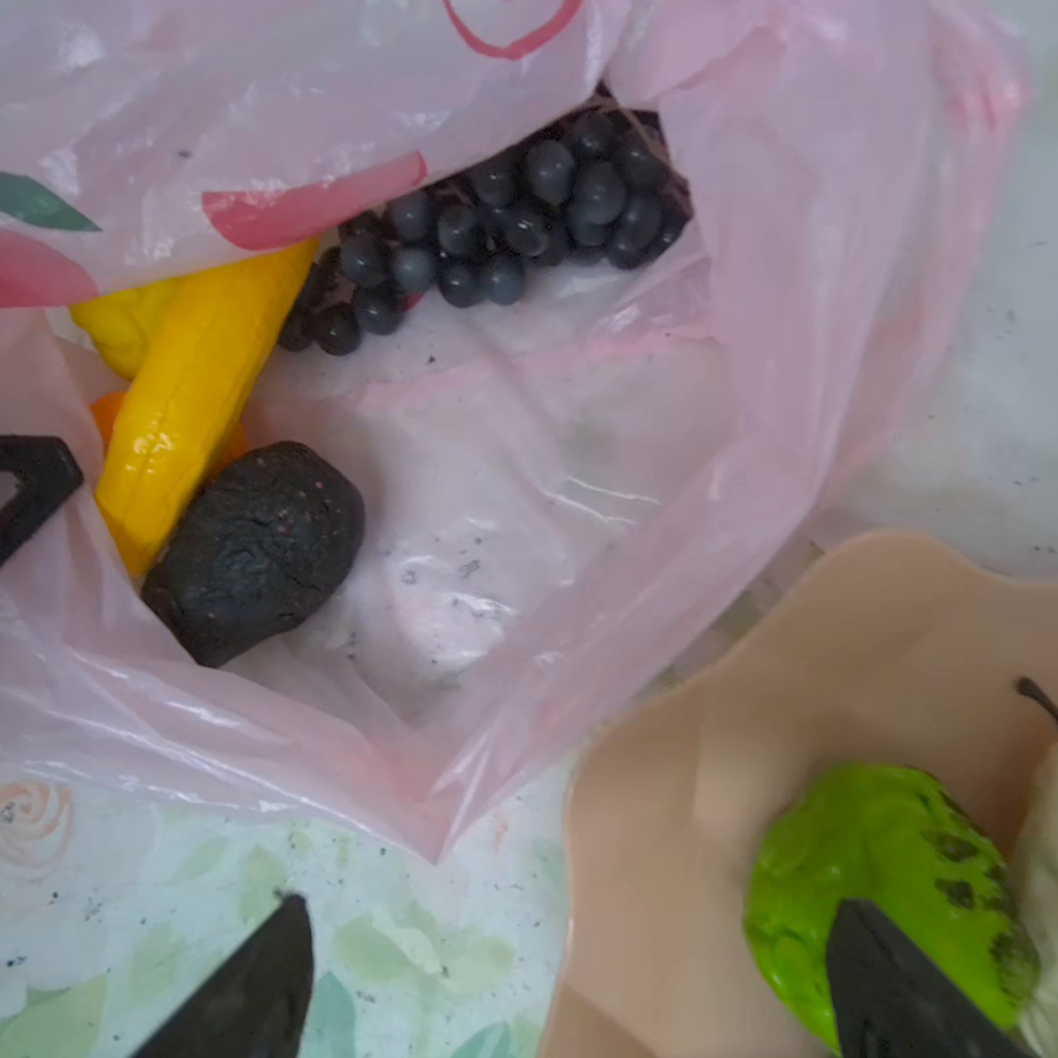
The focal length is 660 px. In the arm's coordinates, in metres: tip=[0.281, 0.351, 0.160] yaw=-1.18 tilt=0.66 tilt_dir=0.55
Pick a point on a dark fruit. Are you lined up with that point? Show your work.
Dark fruit: at (269, 536)
Where the gripper would land if lowered straight down: (602, 824)
Error right in the picture ~ -0.110 m
Error up in the picture ~ 0.081 m
Picture right, in the arm's axes = (cos(yaw), sin(yaw)) = (cos(-1.18), sin(-1.18)) = (0.381, -0.925)
Picture up, in the arm's axes = (-sin(yaw), cos(yaw)) = (0.925, 0.381)
Move = error right * picture right + error up * picture up = -0.110 * (0.381, -0.925) + 0.081 * (0.925, 0.381) = (0.033, 0.133) m
New position = tip + move = (0.281, 0.351) + (0.033, 0.133) = (0.314, 0.484) m
Length of the move = sqrt(0.033**2 + 0.133**2) = 0.137 m
Lined up (within 0.02 m)? 0.137 >= 0.02, so no
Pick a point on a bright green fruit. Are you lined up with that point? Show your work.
Bright green fruit: at (879, 840)
Where the gripper would land if lowered straight down: (602, 824)
Error right in the picture ~ 0.070 m
Error up in the picture ~ -0.001 m
Picture right, in the arm's axes = (cos(yaw), sin(yaw)) = (cos(-1.18), sin(-1.18)) = (0.381, -0.925)
Picture up, in the arm's axes = (-sin(yaw), cos(yaw)) = (0.925, 0.381)
Move = error right * picture right + error up * picture up = 0.070 * (0.381, -0.925) + (-0.001) * (0.925, 0.381) = (0.026, -0.065) m
New position = tip + move = (0.281, 0.351) + (0.026, -0.065) = (0.307, 0.286) m
Length of the move = sqrt(0.026**2 + (-0.065)**2) = 0.070 m
Lined up (within 0.02 m)? 0.070 >= 0.02, so no
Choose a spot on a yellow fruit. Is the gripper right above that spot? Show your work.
Yellow fruit: at (210, 345)
Where the gripper would land if lowered straight down: (602, 824)
Error right in the picture ~ -0.129 m
Error up in the picture ~ 0.139 m
Picture right, in the arm's axes = (cos(yaw), sin(yaw)) = (cos(-1.18), sin(-1.18)) = (0.381, -0.925)
Picture up, in the arm's axes = (-sin(yaw), cos(yaw)) = (0.925, 0.381)
Move = error right * picture right + error up * picture up = -0.129 * (0.381, -0.925) + 0.139 * (0.925, 0.381) = (0.079, 0.172) m
New position = tip + move = (0.281, 0.351) + (0.079, 0.172) = (0.360, 0.523) m
Length of the move = sqrt(0.079**2 + 0.172**2) = 0.189 m
Lined up (within 0.02 m)? 0.189 >= 0.02, so no
